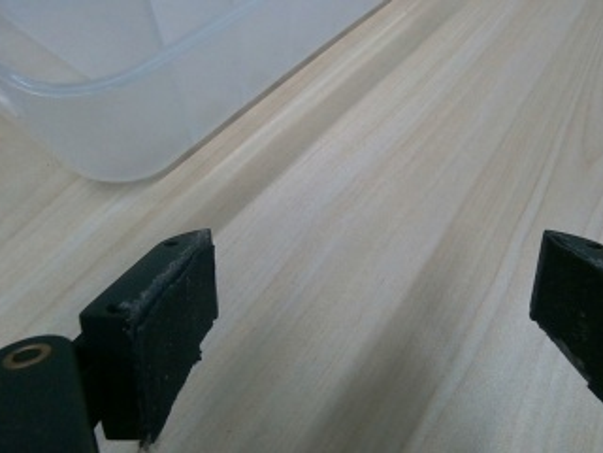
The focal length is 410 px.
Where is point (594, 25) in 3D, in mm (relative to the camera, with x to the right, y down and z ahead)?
(169, -116, 220)

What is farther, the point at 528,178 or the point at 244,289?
the point at 528,178

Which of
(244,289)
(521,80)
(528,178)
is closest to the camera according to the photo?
(244,289)

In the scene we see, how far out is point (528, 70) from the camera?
0.643ft

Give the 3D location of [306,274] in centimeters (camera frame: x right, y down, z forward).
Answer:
(0.2, 1.6, 13.7)

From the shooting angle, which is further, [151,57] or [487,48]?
[487,48]

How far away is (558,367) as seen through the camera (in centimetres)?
12.5

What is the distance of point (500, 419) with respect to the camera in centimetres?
11.7

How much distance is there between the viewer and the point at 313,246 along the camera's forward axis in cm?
14.2

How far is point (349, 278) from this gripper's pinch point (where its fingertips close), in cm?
2.7

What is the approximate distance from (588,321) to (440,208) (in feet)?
0.27

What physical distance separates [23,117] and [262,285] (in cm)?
8.2

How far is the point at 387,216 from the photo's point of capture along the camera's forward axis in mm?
150

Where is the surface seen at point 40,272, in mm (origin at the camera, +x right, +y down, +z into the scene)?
(-80, 14, 133)

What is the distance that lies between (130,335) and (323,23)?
151 millimetres

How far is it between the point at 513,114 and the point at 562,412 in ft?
0.41

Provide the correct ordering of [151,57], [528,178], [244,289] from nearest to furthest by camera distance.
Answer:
[151,57] < [244,289] < [528,178]

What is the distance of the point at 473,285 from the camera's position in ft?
0.45

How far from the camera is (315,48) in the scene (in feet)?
0.59

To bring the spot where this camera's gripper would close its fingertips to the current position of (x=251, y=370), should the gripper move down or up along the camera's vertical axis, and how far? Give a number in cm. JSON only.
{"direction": "down", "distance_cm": 3.5}

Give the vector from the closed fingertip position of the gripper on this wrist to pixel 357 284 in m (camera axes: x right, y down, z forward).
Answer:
(-0.001, 0.012, 0.024)

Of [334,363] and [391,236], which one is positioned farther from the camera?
[391,236]

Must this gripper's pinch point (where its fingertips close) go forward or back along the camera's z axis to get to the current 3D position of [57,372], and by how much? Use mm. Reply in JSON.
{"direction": "back", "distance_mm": 53}

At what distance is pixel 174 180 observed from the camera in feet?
0.50

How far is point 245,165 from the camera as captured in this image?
157 millimetres

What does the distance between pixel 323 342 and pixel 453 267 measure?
54 millimetres
